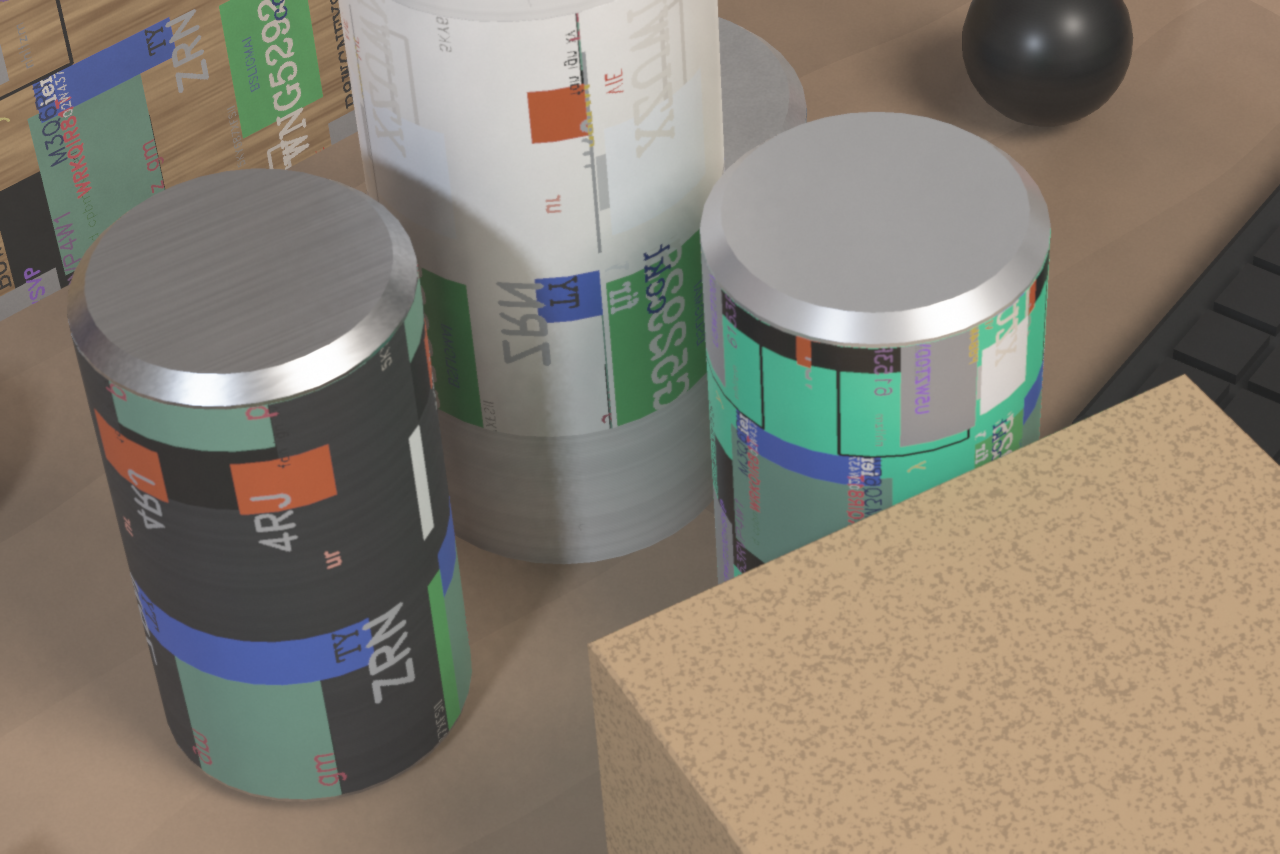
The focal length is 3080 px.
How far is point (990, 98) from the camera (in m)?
0.770
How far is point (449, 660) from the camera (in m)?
0.635
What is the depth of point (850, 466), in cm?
58.1
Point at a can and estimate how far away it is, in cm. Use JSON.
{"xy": [865, 323], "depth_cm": 55.8}
